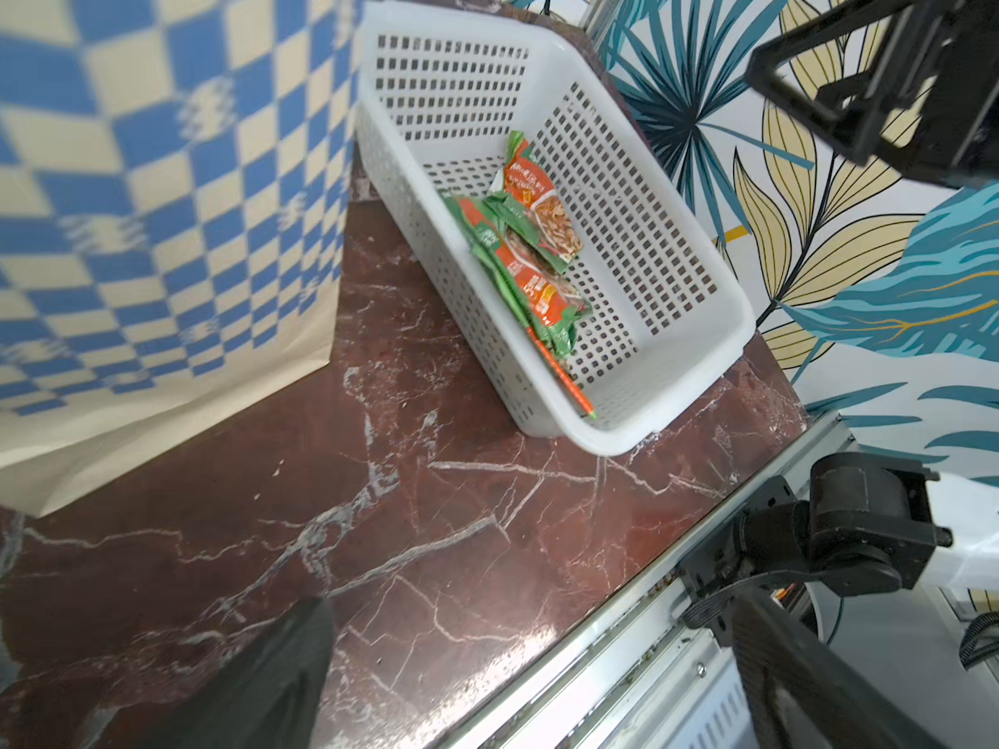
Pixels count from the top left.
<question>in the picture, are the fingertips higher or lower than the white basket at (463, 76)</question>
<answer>lower</answer>
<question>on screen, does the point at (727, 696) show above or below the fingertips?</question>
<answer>below</answer>
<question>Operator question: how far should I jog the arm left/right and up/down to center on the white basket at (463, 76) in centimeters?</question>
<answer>left: 6.2, up: 14.1</answer>
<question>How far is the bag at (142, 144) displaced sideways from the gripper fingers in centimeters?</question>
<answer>left: 7.8</answer>
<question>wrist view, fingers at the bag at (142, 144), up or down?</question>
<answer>up</answer>
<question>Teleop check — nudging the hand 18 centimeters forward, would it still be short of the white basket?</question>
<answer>yep</answer>
